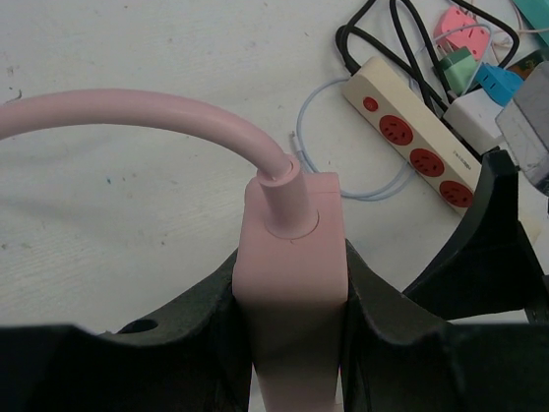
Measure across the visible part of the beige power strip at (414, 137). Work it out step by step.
Physical size ≈ 5.0 cm
Edges: (400, 152), (436, 117)
Size in pixels = √((436 - 400)² + (152 - 117)²) = 50 px
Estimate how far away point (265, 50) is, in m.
0.371
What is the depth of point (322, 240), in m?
0.095
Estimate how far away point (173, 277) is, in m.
0.296
